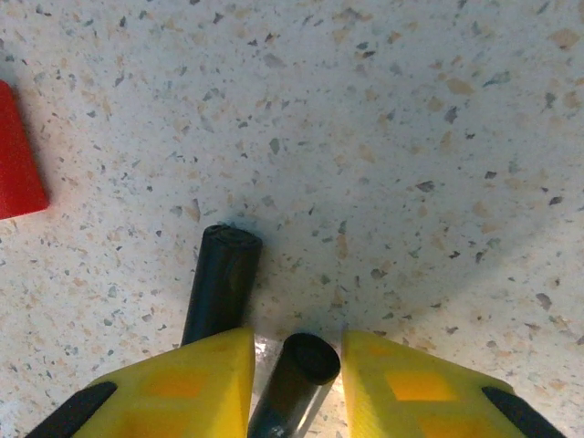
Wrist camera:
the red cap at (16, 155) offset from the fingertips along pointing direction = 0.028 m.
tool tip to the black pen cap at (290, 376) = 0.007 m.
the red cap at (16, 155) left/right of gripper = Left.
EE-frame vertical error the red cap at (16, 155) = Up 0.043 m.
